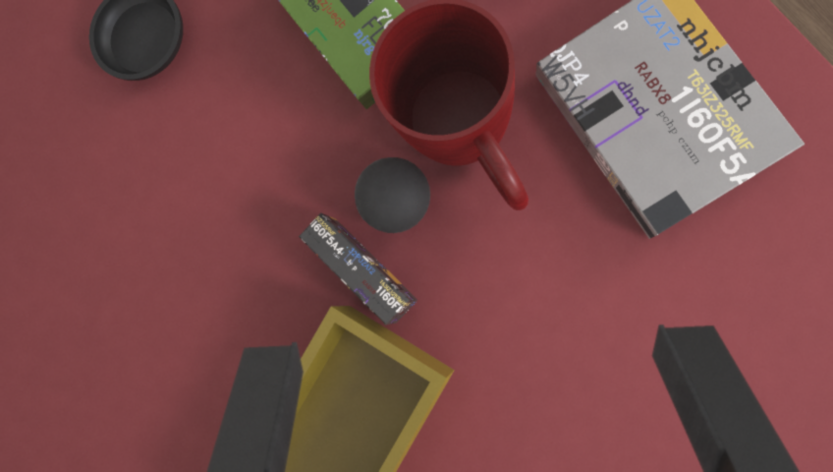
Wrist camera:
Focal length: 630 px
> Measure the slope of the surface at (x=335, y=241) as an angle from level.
0 deg.
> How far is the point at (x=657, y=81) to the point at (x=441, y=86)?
0.124 metres.
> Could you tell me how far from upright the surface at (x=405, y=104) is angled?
6 deg.
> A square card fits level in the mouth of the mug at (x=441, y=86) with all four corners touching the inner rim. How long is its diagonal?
0.066 metres.
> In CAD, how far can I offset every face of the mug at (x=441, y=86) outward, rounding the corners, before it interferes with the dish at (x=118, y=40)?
0.155 metres.
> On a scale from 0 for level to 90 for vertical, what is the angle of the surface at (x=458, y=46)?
86 deg.
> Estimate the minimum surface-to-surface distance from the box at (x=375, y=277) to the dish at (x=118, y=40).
0.152 metres.
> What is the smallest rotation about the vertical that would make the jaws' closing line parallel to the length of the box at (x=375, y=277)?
47 deg.
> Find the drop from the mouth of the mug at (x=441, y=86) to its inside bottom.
0.079 metres.
